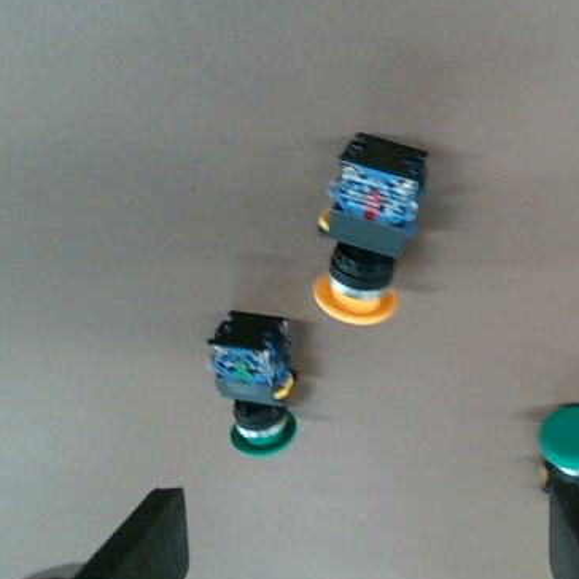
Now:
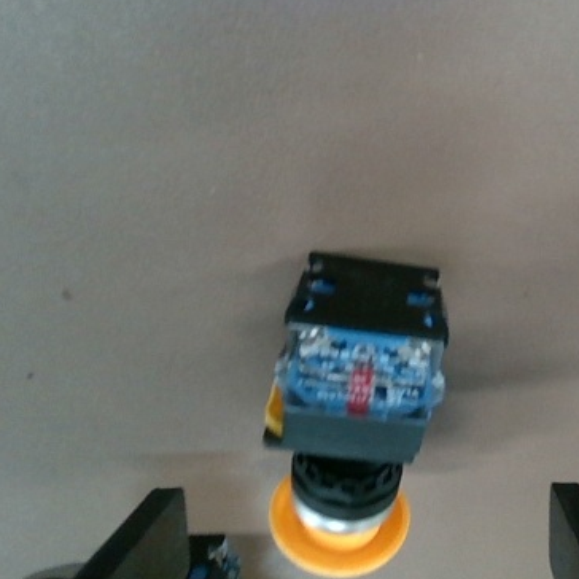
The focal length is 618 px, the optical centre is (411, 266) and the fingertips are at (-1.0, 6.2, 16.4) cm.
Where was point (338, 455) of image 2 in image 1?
[356, 245]
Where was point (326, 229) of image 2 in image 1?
[368, 121]
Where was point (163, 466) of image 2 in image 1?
[256, 262]
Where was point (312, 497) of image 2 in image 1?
[339, 271]
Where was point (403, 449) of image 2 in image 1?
[392, 246]
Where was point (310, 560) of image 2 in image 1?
[334, 312]
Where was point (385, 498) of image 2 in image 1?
[380, 281]
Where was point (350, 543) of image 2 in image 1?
[357, 306]
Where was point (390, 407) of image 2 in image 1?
[386, 217]
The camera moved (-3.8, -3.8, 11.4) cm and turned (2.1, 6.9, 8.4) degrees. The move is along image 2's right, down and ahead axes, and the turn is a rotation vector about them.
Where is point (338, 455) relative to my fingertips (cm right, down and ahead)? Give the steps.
In image 1: (356, 245)
Lens distortion: small
With the camera's turn undone = (356, 245) rotated by (-2.1, -6.9, -8.4) degrees = (279, 281)
Disparity in y = 281 - 455 = -174 px
Pixels from centre = 281 - 266 = 15 px
Depth = (focal length × move down - pixels from centre × move ahead) / disparity = (618 × (-3.8) - 15 × 11.4) / (-174) = (-2348.4 - 171) / (-174) = -2519.4 / (-174) = 14.5 cm
Right of the camera = (x - centre x) × depth / focal length = (338 - 411) × 14.5 / 618 = -1.7 cm
Down from the camera = (y - centre y) × depth / focal length = (455 - 266) × 14.5 / 618 = 4.4 cm
Offset = (right, down, depth) - fingertips = (-1.7, 4.4, 14.5) - (-1.0, 6.2, 16.4) = (-0.7, -1.8, -1.9) cm
Would the fingertips close on that exact spot? no
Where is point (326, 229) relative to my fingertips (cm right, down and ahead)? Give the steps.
In image 1: (368, 121)
Lens distortion: small
With the camera's turn undone = (368, 121) rotated by (-2.1, -6.9, -8.4) degrees = (274, 156)
Disparity in y = 156 - 229 = -73 px
Pixels from centre = 156 - 266 = -110 px
Depth = (focal length × move down - pixels from centre × move ahead) / disparity = (618 × (-3.8) - (-110) × 11.4) / (-73) = (-2348.4 - (-1254)) / (-73) = -1094.4 / (-73) = 15.0 cm
Right of the camera = (x - centre x) × depth / focal length = (326 - 411) × 15.0 / 618 = -2.1 cm
Down from the camera = (y - centre y) × depth / focal length = (229 - 266) × 15.0 / 618 = -0.9 cm
Offset = (right, down, depth) - fingertips = (-2.1, -0.9, 15.0) - (-1.0, 6.2, 16.4) = (-1.1, -7.1, -1.4) cm
Would the fingertips close on that exact spot? no
